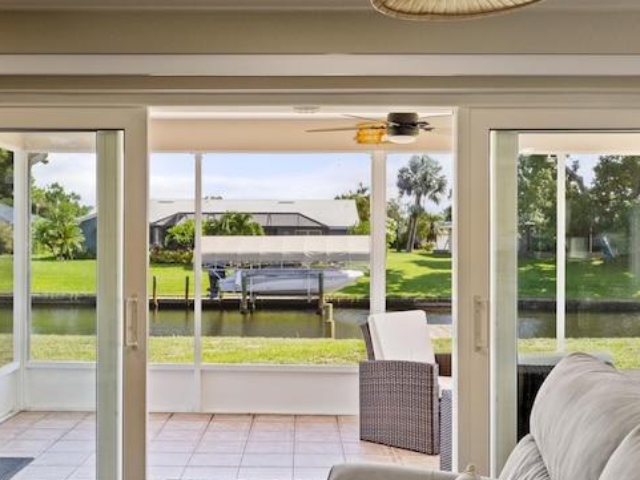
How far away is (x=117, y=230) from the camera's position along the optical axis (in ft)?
11.0

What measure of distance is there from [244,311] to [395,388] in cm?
182

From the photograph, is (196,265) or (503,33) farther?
(196,265)

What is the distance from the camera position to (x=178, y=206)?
20.5ft

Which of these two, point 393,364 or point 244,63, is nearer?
point 244,63

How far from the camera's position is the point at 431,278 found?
6.33m

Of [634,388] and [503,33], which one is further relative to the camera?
[503,33]

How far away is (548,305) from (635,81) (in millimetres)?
1130

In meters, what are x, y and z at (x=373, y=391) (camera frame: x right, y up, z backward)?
(0.39, -1.12, -5.15)

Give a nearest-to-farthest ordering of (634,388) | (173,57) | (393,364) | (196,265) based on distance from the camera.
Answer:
(634,388), (173,57), (393,364), (196,265)

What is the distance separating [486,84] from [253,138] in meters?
3.11

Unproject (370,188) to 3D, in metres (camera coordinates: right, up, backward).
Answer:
(0.45, 0.46, -6.23)

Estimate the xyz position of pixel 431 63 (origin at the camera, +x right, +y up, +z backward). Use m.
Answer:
(0.52, 0.82, -3.28)

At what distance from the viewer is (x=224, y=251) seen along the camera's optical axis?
248 inches

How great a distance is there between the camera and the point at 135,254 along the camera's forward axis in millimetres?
3344

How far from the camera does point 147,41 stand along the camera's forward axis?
129 inches

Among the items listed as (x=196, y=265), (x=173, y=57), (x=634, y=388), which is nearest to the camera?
(x=634, y=388)

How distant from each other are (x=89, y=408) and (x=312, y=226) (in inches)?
129

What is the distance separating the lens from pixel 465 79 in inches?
132

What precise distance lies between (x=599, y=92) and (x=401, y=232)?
301 centimetres

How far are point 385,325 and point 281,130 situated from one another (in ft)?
6.35

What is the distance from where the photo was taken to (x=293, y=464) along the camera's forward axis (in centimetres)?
470

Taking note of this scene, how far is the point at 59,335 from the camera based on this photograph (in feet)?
11.1
